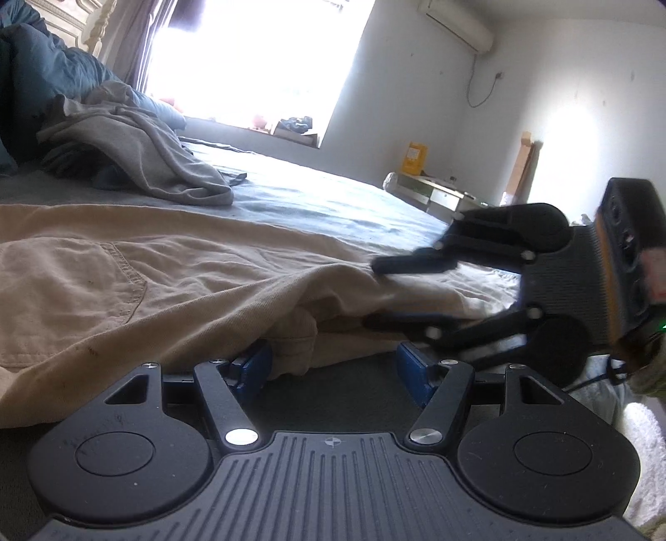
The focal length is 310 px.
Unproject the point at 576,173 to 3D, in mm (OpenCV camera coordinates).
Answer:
(1557, -645, 1480)

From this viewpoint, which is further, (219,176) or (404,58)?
(404,58)

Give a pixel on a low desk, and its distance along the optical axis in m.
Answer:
(437, 195), 2.039 m

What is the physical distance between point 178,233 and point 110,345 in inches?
6.66

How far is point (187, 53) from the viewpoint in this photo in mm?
1739

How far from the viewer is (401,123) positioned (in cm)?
224.9

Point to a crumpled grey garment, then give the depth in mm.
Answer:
[137,162], 380 mm

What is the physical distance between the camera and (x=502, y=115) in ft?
6.556

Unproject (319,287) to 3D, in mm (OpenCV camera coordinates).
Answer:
(-7, 6, 145)

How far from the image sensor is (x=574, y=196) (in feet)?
4.932

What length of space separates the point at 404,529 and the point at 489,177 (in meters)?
2.523

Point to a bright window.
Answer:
(249, 62)

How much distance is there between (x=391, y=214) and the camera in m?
0.867

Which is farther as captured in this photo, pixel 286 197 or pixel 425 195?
pixel 425 195

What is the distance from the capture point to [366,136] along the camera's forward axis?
7.329 feet

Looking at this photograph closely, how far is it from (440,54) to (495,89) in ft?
1.802

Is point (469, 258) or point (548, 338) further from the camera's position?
point (469, 258)

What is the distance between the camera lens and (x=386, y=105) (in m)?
2.156

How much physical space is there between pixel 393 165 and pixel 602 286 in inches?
96.67

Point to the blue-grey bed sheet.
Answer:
[316,199]

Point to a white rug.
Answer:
[641,436]

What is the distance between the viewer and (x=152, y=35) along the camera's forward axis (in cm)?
126.1
